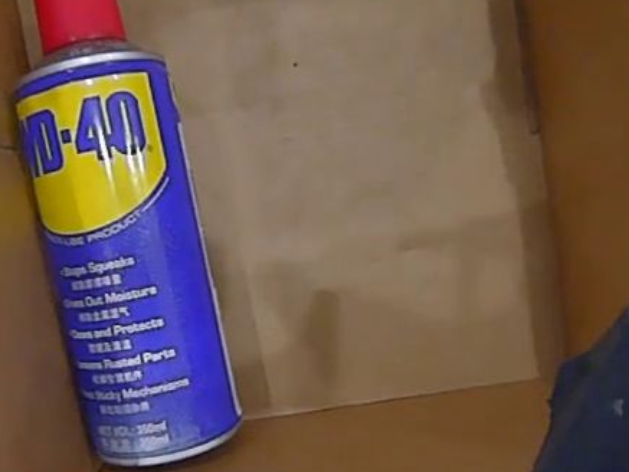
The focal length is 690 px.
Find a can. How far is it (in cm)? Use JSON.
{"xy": [120, 246], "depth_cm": 25.8}
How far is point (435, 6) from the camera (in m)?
0.296
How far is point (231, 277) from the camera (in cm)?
32.1
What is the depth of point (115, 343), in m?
0.265
